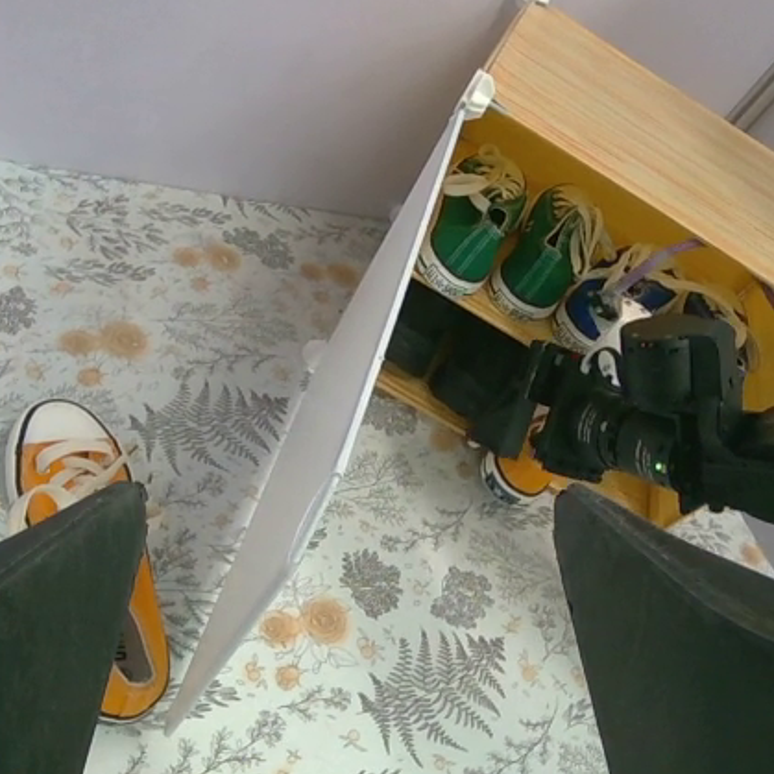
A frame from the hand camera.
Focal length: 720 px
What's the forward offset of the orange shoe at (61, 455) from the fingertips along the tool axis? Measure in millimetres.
Around 221 mm to go.
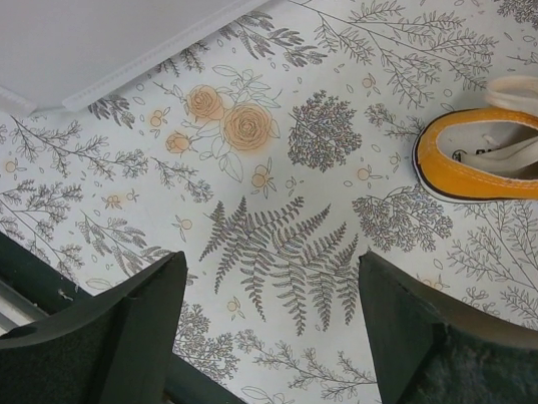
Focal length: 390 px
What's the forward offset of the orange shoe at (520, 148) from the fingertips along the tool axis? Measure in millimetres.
Around 110 mm to go.
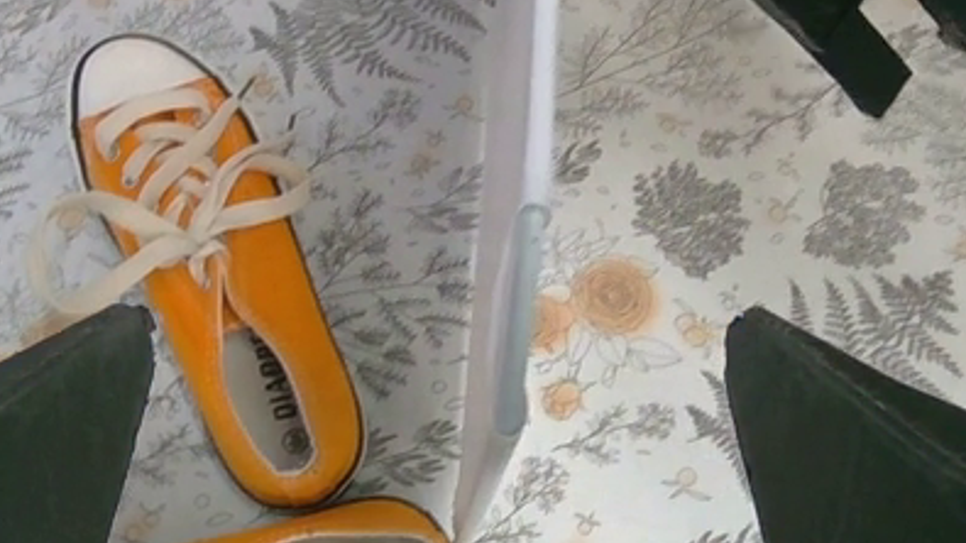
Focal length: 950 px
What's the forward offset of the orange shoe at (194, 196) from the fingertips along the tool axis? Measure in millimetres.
Around 188 mm to go.
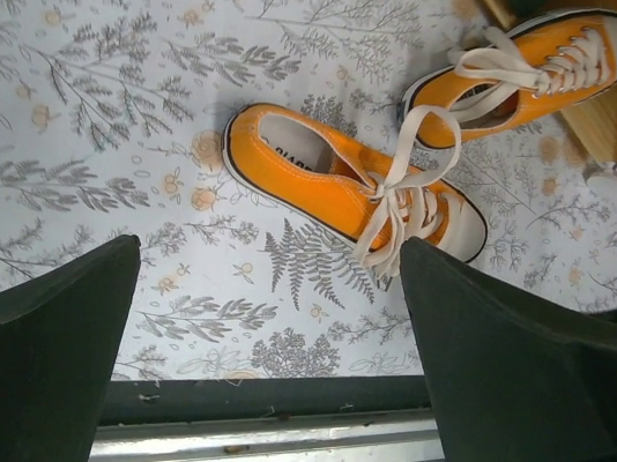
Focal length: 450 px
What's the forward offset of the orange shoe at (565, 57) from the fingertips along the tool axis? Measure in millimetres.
Around 256 mm to go.
